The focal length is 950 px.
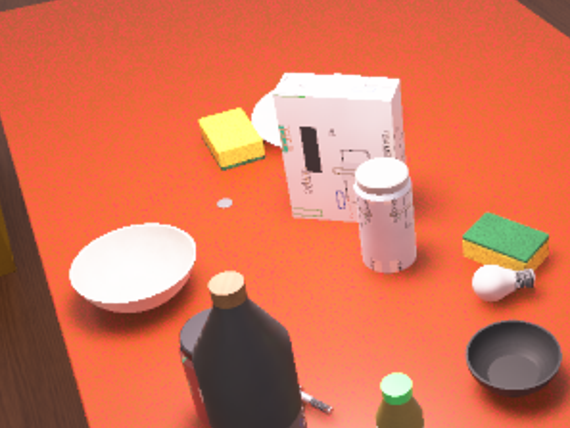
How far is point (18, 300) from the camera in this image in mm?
2844

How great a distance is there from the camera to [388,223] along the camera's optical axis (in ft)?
4.028

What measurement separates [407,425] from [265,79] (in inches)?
37.65

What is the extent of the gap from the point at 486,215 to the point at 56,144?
29.60 inches

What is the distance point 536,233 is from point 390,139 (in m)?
0.235

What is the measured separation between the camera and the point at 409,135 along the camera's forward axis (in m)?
1.553

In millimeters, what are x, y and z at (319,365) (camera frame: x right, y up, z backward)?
(42, -184, -1169)

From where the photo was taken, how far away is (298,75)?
52.10 inches

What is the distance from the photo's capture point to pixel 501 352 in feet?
3.701

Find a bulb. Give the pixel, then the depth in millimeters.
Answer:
(499, 281), 1181 millimeters

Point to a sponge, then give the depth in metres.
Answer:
[231,139], 1.540 metres

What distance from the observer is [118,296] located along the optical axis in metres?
1.323

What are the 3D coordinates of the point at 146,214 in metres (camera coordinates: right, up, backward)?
(-0.200, 0.000, -1.473)

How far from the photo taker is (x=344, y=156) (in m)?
1.320

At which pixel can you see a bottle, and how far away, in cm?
[256,413], 86.7 cm

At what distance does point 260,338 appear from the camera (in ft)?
2.770

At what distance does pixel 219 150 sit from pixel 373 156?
0.305m

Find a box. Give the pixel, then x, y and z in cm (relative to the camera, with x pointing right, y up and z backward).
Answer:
[334, 137], at (6.8, 10.4, -130.5)
